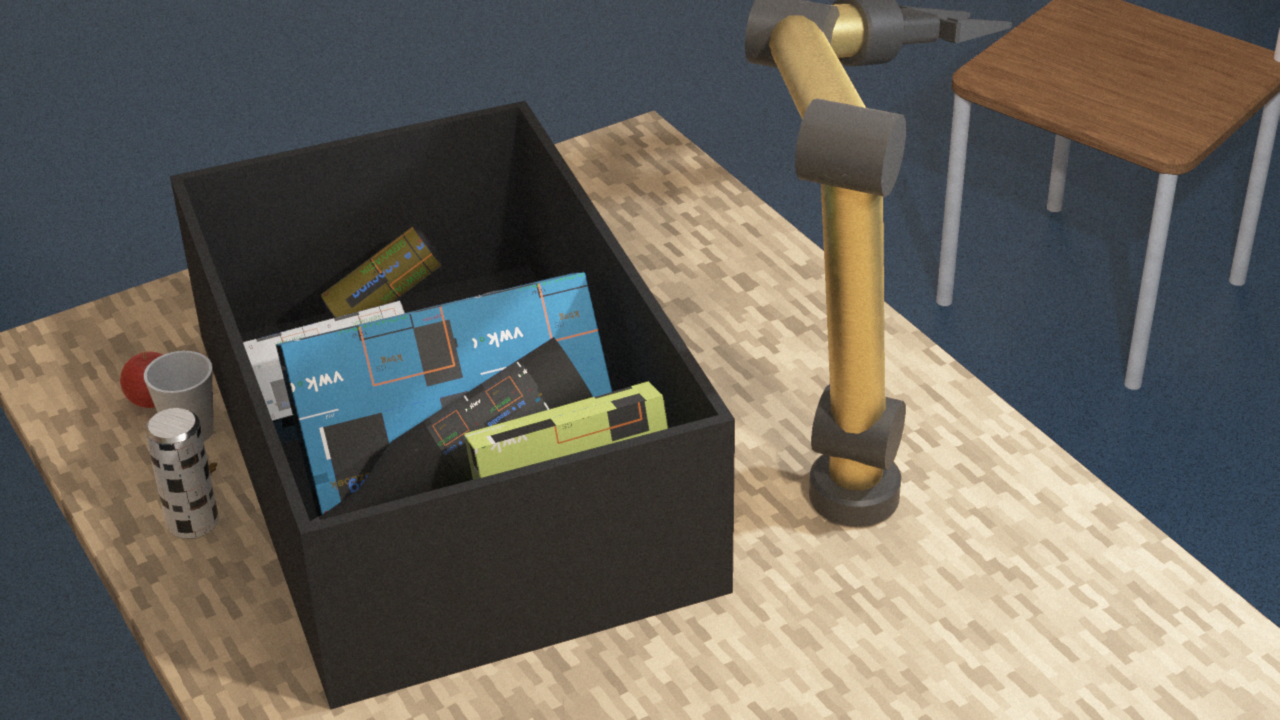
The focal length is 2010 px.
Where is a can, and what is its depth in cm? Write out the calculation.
Position in the image: (384, 275)
Opposite edges: (331, 317), (431, 243)
Size in pixels = sqrt((431 - 331)^2 + (317 - 243)^2) = 124 px
True size ≈ 13.4 cm
Distance from the camera = focal length * true size / size in pixels = 2010 * 13.4 / 124 = 217.2 cm
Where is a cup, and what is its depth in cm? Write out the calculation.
Position in the image: (183, 385)
Opposite edges: (152, 397), (212, 395)
Size in pixels = sqrt((212 - 152)^2 + (397 - 395)^2) = 60 px
True size ≈ 6.1 cm
Distance from the camera = focal length * true size / size in pixels = 2010 * 6.1 / 60 = 204.3 cm
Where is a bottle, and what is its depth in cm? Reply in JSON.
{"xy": [444, 430], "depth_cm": 191.8}
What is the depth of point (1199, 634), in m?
1.90
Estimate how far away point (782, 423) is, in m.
2.15
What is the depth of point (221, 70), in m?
4.31
